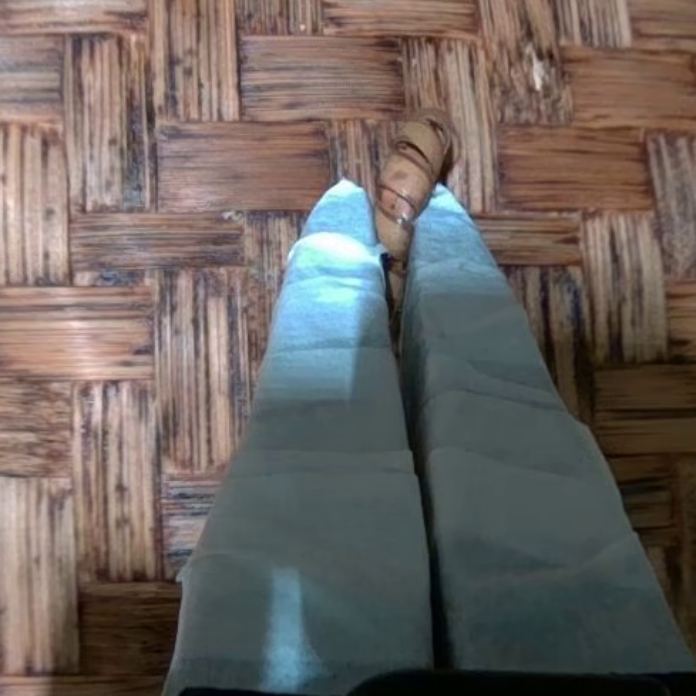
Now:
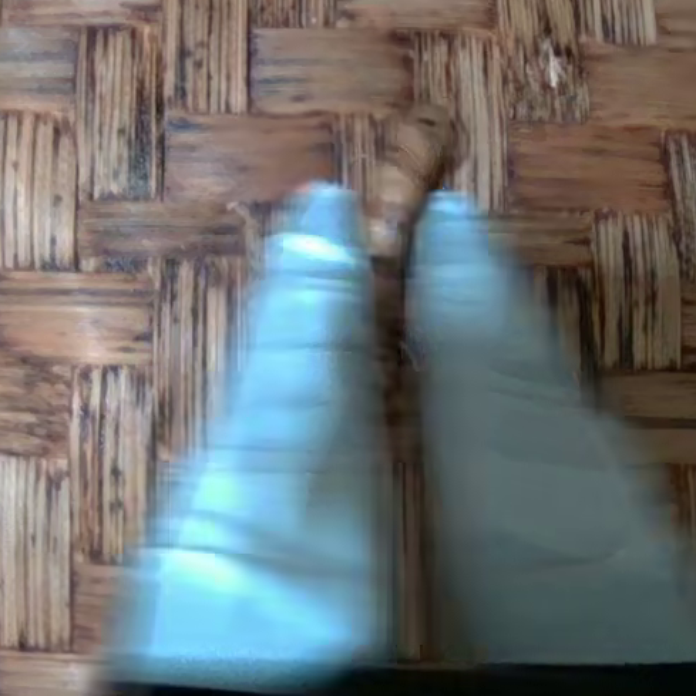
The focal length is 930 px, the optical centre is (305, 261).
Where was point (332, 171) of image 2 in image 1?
moved
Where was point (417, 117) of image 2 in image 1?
moved
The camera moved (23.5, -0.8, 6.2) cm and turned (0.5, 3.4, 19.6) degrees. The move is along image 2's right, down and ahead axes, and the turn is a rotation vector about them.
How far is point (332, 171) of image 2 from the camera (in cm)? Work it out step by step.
Match in image 1: it moved, so can't triangulate
Estimated depth: about 13.3 cm
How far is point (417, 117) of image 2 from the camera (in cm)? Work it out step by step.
Match in image 1: it moved, so can't triangulate
Estimated depth: about 12.7 cm
